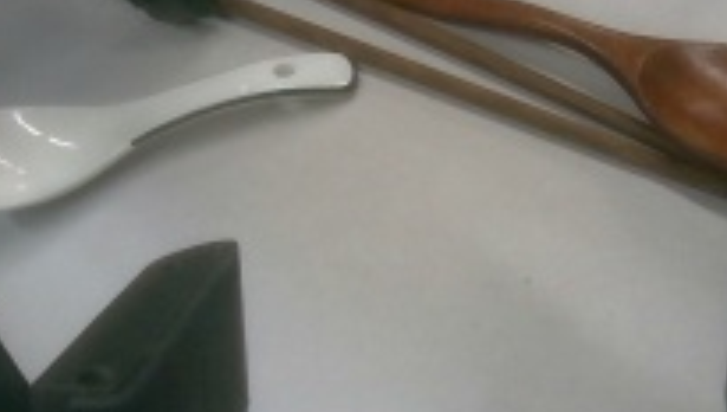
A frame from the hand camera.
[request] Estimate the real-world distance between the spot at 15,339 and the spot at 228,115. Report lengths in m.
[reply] 0.089 m.
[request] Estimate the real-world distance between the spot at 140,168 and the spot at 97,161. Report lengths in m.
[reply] 0.012 m.
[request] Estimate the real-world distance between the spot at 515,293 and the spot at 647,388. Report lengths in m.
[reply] 0.038 m.
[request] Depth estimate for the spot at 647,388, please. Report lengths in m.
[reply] 0.161 m.
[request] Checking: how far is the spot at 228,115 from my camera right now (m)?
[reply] 0.246 m.
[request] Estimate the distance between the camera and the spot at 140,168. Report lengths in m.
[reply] 0.245 m.
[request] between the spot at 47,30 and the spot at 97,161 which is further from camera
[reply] The spot at 47,30.
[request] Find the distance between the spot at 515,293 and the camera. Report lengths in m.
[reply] 0.183 m.
